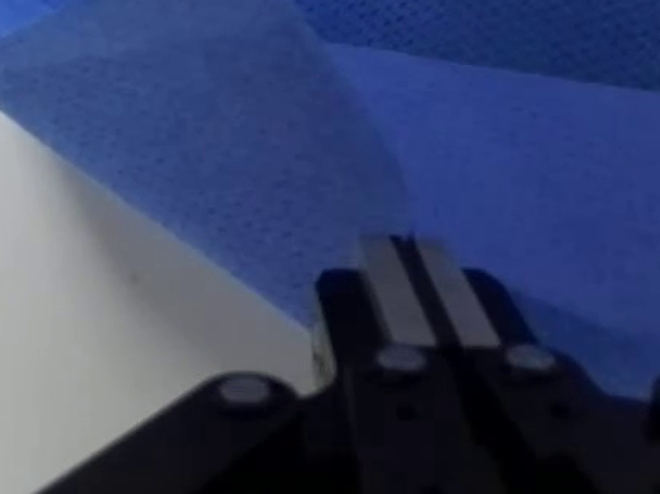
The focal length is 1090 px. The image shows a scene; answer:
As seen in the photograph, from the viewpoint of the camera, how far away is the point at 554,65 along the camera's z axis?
0.993 ft

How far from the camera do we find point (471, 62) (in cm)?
30.6

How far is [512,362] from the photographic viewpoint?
0.129m

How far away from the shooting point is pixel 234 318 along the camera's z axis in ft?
1.132

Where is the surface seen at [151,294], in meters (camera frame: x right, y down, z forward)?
(-0.058, 0.015, 0.347)

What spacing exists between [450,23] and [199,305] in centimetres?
11.9

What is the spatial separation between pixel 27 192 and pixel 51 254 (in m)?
0.022

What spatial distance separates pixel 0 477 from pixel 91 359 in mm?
65

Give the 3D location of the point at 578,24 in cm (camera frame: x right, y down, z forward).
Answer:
(6.5, -6.0, 29.7)

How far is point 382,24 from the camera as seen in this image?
302mm

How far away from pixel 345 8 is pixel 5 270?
0.471 feet

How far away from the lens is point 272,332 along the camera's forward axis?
345mm

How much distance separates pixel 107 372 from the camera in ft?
1.188

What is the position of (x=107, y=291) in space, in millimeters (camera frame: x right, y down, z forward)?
(-73, 15, 349)

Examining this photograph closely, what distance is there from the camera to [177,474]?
0.108 m

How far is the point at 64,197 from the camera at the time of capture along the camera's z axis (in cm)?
33.7
